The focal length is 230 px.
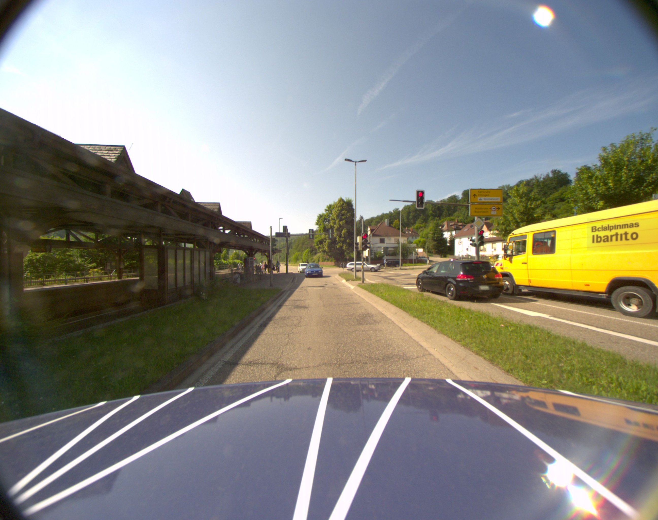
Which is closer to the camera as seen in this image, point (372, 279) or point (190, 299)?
point (190, 299)

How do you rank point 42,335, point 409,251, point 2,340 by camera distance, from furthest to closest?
point 409,251 → point 42,335 → point 2,340

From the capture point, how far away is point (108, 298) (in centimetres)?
1329

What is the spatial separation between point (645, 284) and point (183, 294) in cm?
1402

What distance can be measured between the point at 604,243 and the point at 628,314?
5.98ft

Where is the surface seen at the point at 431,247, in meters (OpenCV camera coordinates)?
(34.64, -5.23, 79.40)

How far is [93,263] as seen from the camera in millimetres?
27998

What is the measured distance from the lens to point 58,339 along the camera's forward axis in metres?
3.60

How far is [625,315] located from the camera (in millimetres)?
5636

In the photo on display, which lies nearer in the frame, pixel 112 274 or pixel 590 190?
pixel 590 190

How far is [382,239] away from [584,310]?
56.3 metres

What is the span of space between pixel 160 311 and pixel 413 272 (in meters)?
25.9

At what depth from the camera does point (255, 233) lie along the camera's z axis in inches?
951

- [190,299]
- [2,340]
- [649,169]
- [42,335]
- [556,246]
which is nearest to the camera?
[2,340]

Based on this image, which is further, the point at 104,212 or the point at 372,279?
the point at 372,279

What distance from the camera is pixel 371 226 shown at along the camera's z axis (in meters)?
65.6

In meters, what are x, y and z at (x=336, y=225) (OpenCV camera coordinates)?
(1.43, -8.83, 55.27)

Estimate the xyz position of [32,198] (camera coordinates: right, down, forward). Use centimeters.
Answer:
(-518, -111, 403)

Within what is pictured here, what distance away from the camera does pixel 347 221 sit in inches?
2232

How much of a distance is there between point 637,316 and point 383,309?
19.4 feet

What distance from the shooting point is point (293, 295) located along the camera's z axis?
11.7 m

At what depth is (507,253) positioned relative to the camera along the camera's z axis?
9.10 meters

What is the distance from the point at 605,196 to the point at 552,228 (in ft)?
34.5
